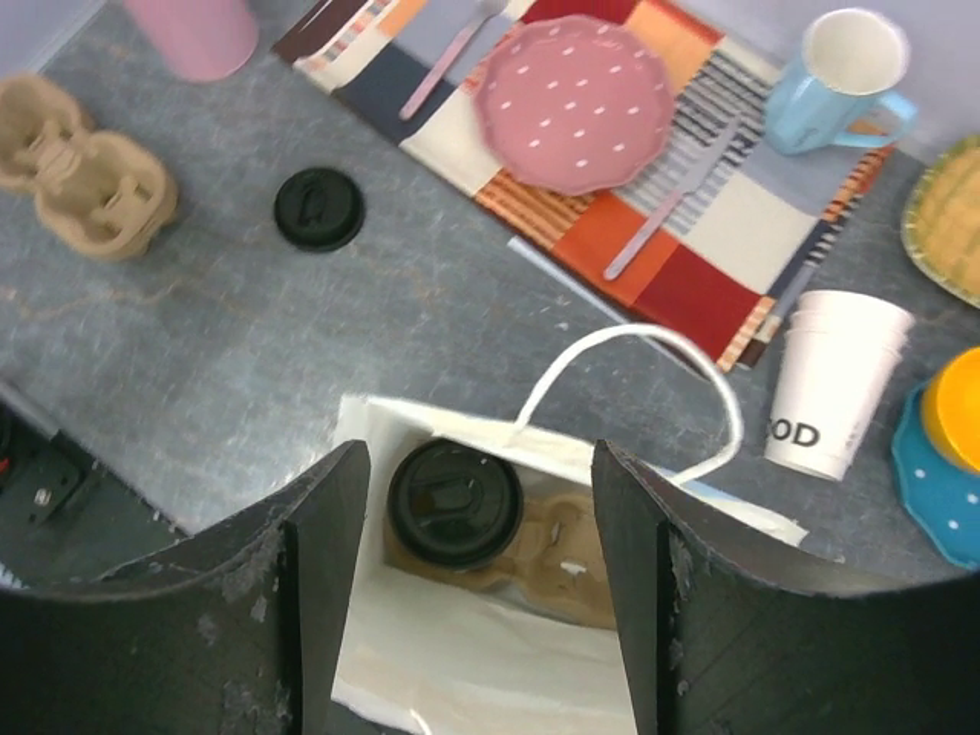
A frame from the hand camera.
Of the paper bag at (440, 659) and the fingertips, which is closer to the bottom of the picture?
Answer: The paper bag at (440, 659) is nearer the bottom of the picture than the fingertips.
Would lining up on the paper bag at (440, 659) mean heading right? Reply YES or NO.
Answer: NO
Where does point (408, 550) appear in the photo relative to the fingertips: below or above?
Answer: In the photo, point (408, 550) is below the fingertips.
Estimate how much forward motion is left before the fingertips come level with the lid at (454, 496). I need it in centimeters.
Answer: The lid at (454, 496) is 10.7 centimeters ahead.
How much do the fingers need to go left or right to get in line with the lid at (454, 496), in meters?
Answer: I'd say 0.019 meters left.
